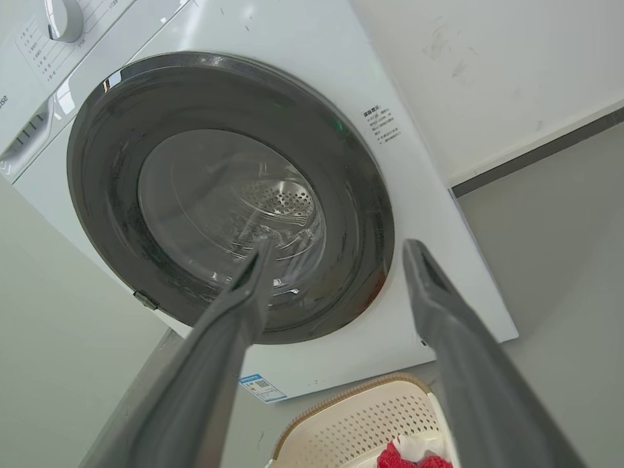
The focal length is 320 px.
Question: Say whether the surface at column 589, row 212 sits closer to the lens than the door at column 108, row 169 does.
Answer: no

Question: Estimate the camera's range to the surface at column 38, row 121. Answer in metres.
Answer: approx. 0.480 metres

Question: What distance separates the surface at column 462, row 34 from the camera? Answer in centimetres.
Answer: approx. 80.2 centimetres

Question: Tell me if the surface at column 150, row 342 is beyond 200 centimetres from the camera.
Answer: no

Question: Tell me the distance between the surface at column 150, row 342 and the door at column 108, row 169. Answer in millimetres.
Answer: approx. 1183 millimetres

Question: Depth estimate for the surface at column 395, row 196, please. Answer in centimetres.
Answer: approx. 44.2 centimetres

